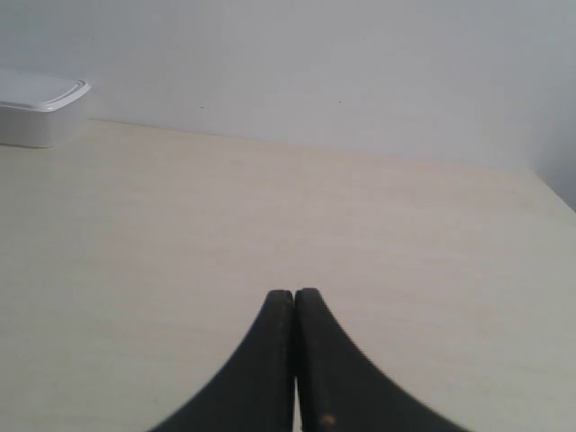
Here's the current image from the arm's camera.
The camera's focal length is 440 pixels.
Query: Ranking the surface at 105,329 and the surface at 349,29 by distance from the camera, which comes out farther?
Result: the surface at 349,29
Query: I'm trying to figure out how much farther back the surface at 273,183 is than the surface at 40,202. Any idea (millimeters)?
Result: 103 millimetres
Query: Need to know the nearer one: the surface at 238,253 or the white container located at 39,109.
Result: the surface at 238,253
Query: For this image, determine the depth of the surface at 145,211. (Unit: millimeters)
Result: 483 millimetres
